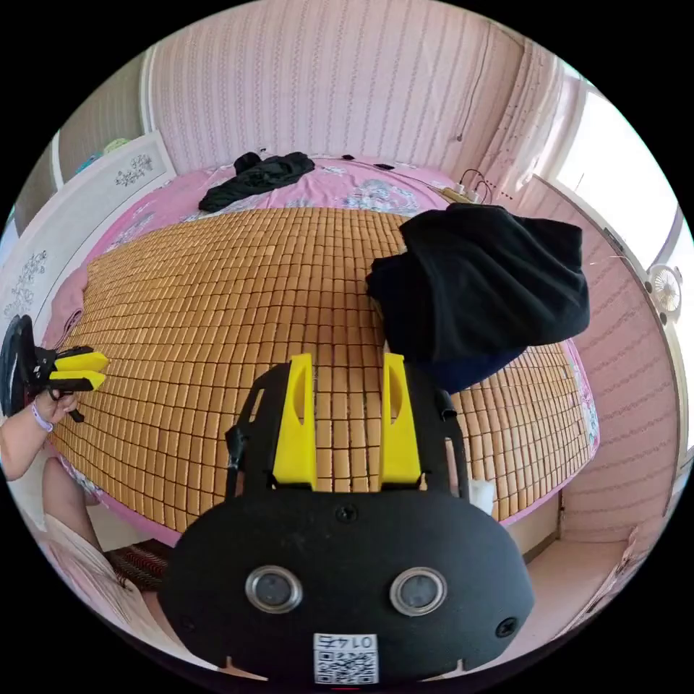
- Estimate the distance between the camera and the spot at pixel [273, 463]. Give it in cm.
- About 6.1 cm.
- I'm trying to figure out if the spot at pixel [289, 322] or the spot at pixel [220, 254] is closer to the camera. Which?
- The spot at pixel [289, 322].
- How much distance separates the camera from the spot at pixel [334, 397]? Give it in cm.
- About 28.9 cm.
